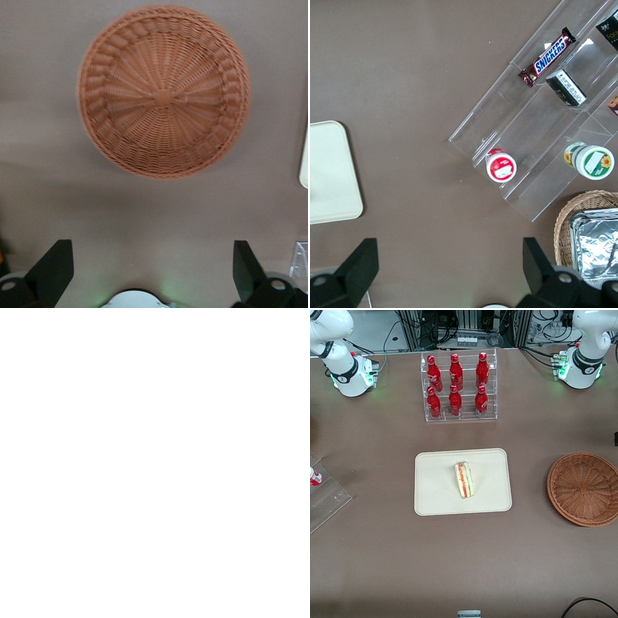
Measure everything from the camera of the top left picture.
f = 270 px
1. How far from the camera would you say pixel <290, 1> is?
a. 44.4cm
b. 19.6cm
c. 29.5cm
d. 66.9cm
a
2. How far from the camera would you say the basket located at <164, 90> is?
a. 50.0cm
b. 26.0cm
a
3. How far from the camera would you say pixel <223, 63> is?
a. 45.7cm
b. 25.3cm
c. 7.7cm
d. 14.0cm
a
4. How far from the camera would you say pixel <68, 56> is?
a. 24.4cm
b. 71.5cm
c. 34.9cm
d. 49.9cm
d
